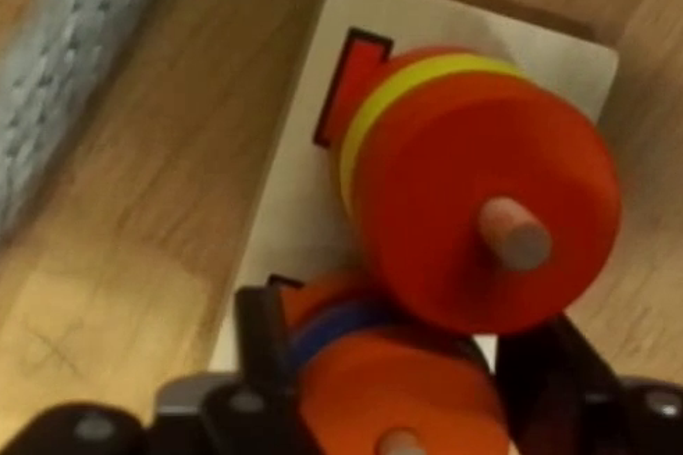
Q1. Judging by the image, how wide do you think the orange circle at pixel [476, 141] is?
A1. Roughly 1.5 in.

